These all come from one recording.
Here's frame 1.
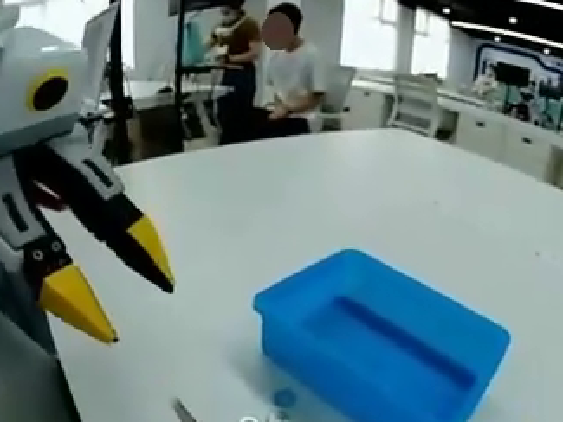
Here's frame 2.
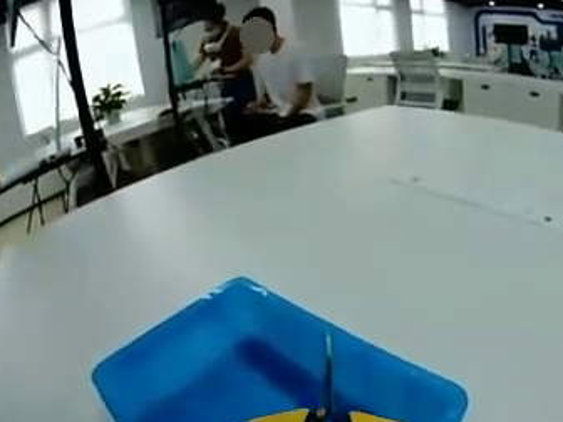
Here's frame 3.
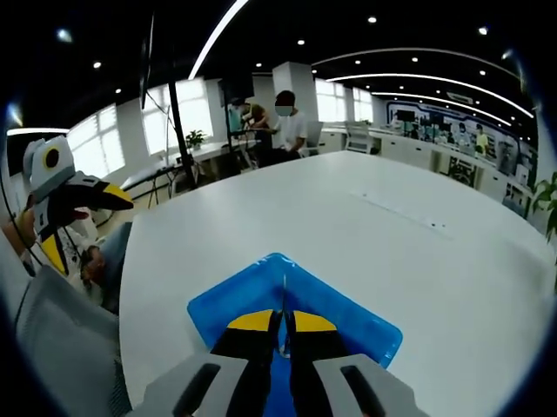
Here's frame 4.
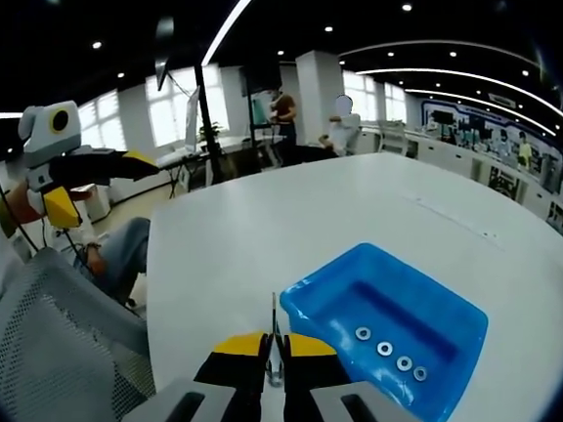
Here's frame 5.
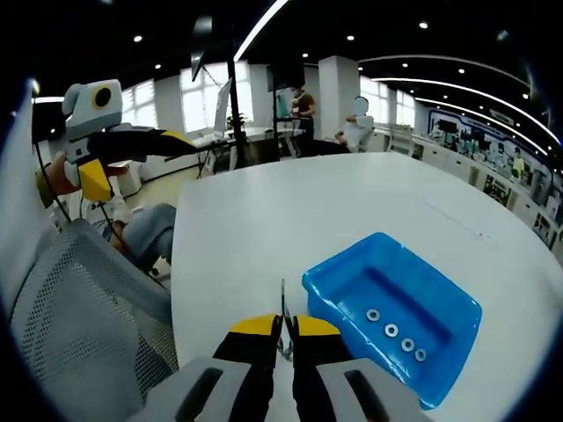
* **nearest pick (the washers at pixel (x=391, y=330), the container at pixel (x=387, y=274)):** washers
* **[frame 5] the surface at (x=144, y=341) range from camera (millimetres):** 126
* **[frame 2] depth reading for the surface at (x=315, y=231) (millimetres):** 390
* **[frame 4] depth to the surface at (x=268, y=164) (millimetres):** 2388
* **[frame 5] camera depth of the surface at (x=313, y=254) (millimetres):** 258
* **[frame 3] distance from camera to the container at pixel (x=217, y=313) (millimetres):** 174
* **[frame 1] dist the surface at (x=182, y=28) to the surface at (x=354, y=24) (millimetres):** 4172
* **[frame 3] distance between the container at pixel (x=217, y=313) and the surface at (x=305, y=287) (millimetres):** 100
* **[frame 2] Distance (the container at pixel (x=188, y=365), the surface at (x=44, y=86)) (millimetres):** 4446
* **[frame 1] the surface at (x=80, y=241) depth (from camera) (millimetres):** 424
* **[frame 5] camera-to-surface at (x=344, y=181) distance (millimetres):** 500
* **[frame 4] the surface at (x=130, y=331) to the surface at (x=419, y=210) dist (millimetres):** 553
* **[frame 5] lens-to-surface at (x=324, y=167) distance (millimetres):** 611
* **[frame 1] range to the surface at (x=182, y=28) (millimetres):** 1780
